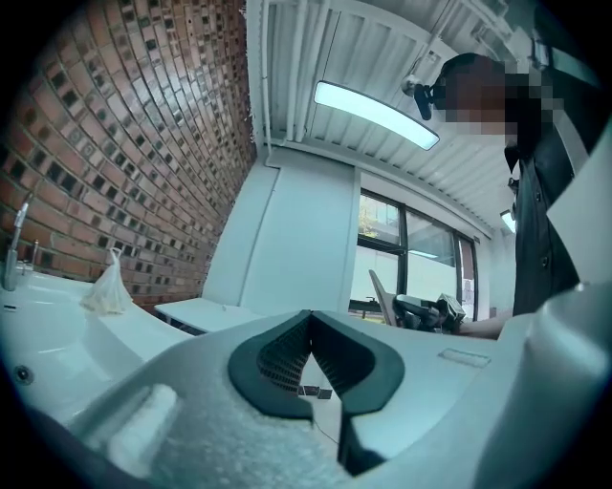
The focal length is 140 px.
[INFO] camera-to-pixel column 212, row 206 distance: 3.5ft.
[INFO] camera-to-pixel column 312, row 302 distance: 4.2ft.
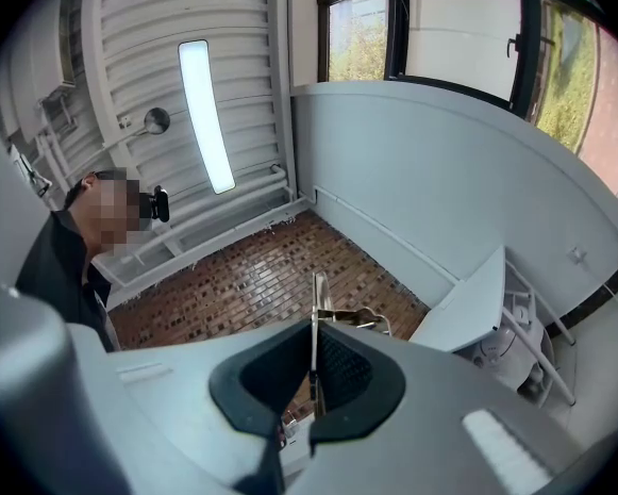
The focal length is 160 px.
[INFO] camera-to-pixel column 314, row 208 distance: 6.4ft.
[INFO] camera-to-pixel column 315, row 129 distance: 4.2ft.
